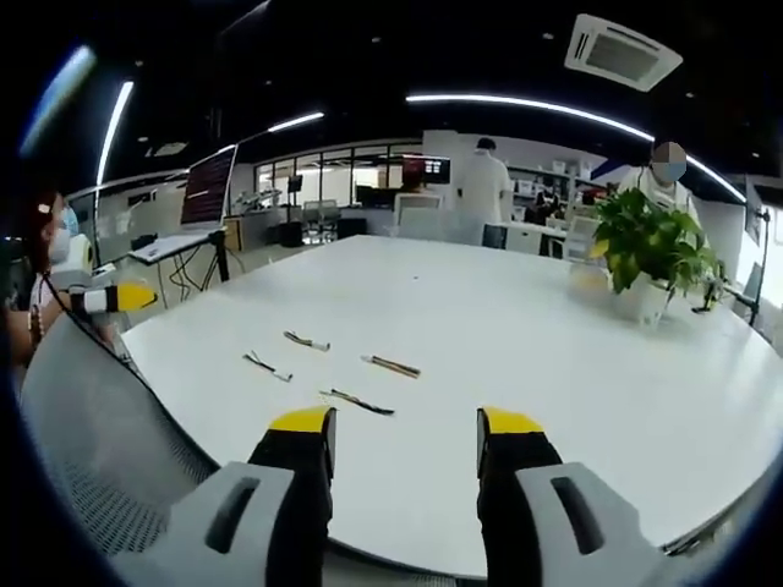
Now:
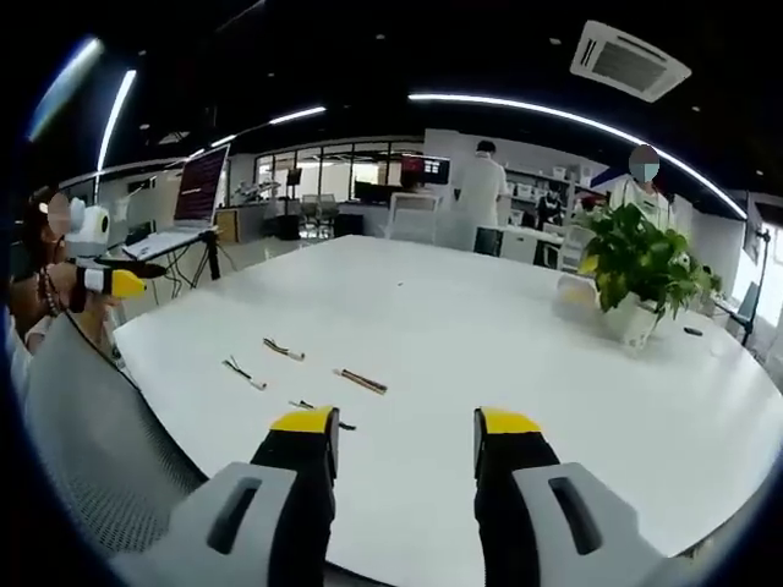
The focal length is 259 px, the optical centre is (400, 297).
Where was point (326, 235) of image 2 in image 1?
[329, 240]
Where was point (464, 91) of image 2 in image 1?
[460, 90]
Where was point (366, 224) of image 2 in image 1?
[369, 227]
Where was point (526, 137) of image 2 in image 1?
[524, 134]
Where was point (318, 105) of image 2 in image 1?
[317, 111]
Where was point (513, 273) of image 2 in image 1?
[523, 263]
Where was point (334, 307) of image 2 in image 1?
[352, 300]
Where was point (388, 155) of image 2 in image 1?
[388, 159]
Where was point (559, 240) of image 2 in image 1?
[563, 233]
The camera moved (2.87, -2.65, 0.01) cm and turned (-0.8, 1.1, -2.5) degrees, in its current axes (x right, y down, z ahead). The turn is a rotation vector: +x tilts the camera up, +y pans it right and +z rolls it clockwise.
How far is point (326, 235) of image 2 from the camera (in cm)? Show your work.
Match in image 1: (329, 240)
Lens distortion: small
With the camera's turn undone = (329, 240) rotated by (0.8, -1.1, 2.5) degrees = (326, 233)
Disparity in y = 233 − 235 = -2 px, too small to triangulate
Depth by eye ≈ 478.2 cm
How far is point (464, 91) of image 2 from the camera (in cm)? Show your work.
Match in image 1: (460, 90)
Lens distortion: too large to triangulate
Depth by eye ≈ 310.0 cm
